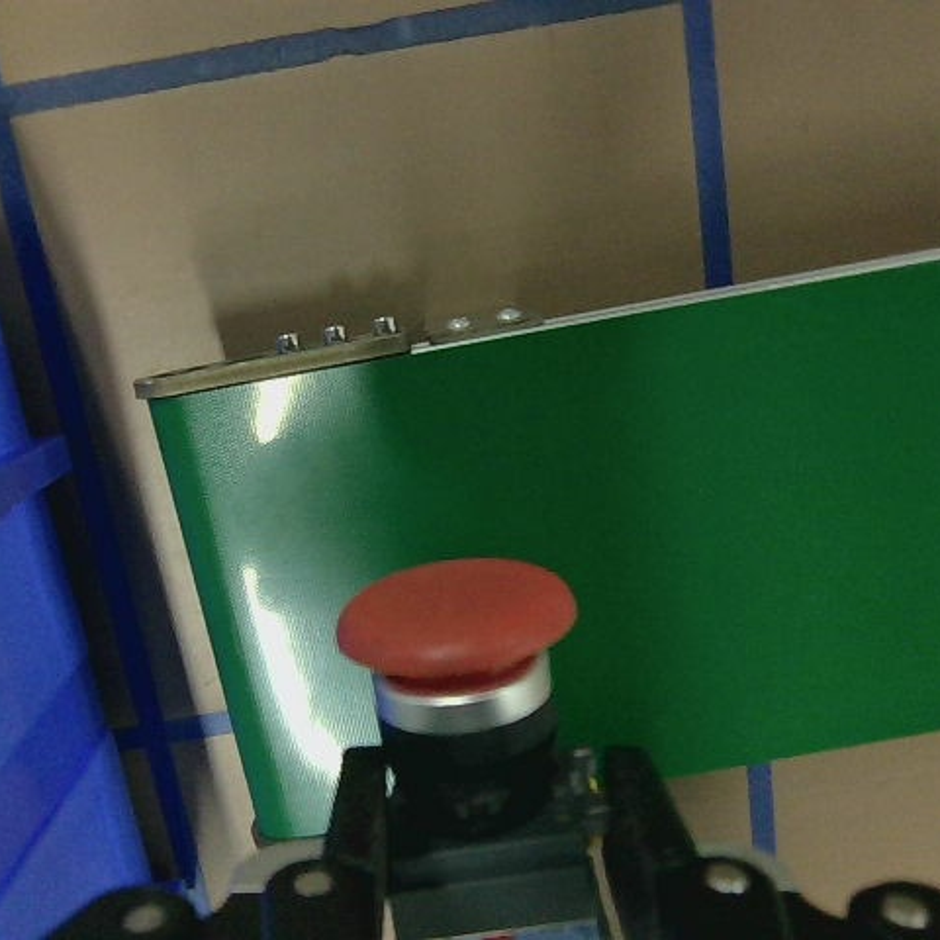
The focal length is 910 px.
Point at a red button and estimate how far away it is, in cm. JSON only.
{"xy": [461, 617], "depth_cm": 15.0}
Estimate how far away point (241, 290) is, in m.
0.32
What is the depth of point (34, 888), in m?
0.28
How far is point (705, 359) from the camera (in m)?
0.26
